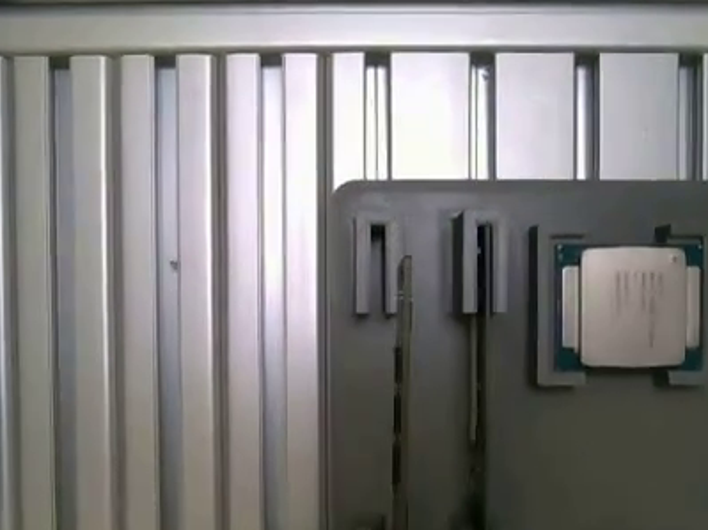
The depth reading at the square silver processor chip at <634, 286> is 9.6 inches.
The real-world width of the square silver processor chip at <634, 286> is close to 1.5 inches.
